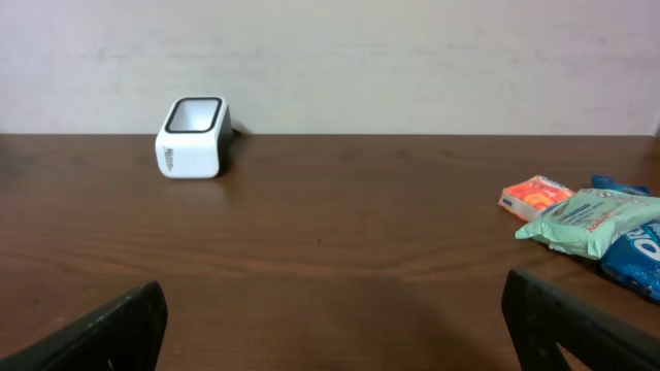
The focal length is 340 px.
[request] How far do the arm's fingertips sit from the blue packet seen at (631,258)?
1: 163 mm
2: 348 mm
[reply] 2
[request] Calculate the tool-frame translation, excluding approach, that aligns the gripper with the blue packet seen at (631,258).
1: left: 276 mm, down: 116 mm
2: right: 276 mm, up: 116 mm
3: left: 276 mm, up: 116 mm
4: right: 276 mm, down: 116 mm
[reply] 4
